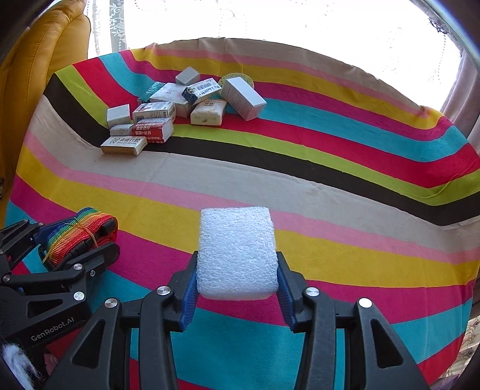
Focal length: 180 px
What gripper opening do I need for the white foam block?
Options: 2.0 centimetres | 4.1 centimetres
4.1 centimetres
I'd like the distance from the camera to the white box.
Options: 27.5 centimetres | 52.3 centimetres
27.5 centimetres
So which is further, the soap-like packet or the white foam block?
Options: the white foam block | the soap-like packet
the soap-like packet
